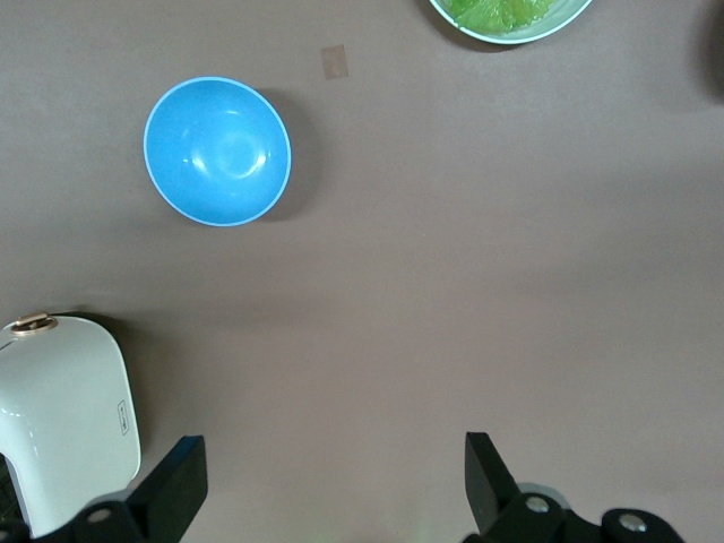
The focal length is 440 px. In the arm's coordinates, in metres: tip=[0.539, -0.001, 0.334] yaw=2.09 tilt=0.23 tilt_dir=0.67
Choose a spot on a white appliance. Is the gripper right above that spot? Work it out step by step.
White appliance: at (62, 417)
Spot straight below the gripper: (344, 237)
Error right in the picture ≈ -0.267 m
Error up in the picture ≈ -0.135 m
Picture right, in the arm's axes = (cos(yaw), sin(yaw)) = (cos(2.09), sin(2.09)) = (-0.496, 0.868)
Picture up, in the arm's axes = (-sin(yaw), cos(yaw)) = (-0.868, -0.496)
Move = error right × picture right + error up × picture up = -0.267 × (-0.496, 0.868) + (-0.135) × (-0.868, -0.496) = (0.250, -0.165) m
New position = tip + move = (0.539, -0.001) + (0.250, -0.165) = (0.789, -0.166) m
Distance to move = √(0.250² + (-0.165)²) = 0.300 m
Lined up (within 0.02 m)? 0.300 ≥ 0.02, so no
